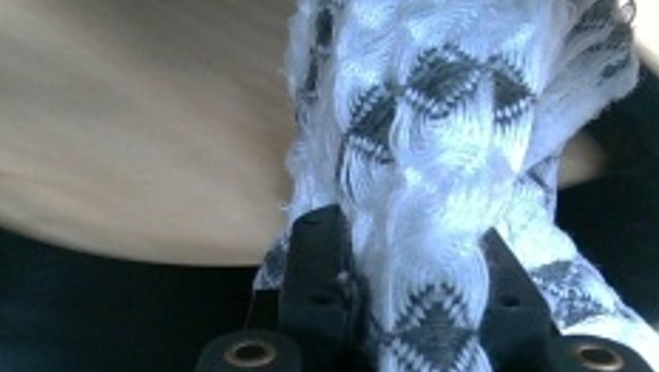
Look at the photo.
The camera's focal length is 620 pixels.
Prompt: i need the depth for the spot at pixel (x=237, y=194)
(in cm) Leave out the unit.
Response: 15

Prompt: Work out how far the spot at pixel (x=657, y=32) is from the camera's viewpoint. (in cm) Leave out the unit.
Response: 21

Prompt: When you look at this picture and think about how far things are from the camera, which would you say is nearer, the spot at pixel (x=495, y=364) or the spot at pixel (x=63, y=75)?
Response: spot at pixel (x=495, y=364)

Prompt: Is the spot at pixel (x=254, y=350) at a shallower depth than the spot at pixel (x=163, y=228)?
Response: Yes.

Prompt: At what distance from the camera does the spot at pixel (x=177, y=41) appear in cm? Leave out the unit.
Response: 18

Prompt: How much is the distance from the spot at pixel (x=177, y=41) to the spot at pixel (x=495, y=364) in cm? Leave out the unit.
Response: 14

Prompt: How far apart, point to point, are the spot at pixel (x=163, y=228) and the spot at pixel (x=657, y=32) in cm? Leave out the unit.
Response: 17

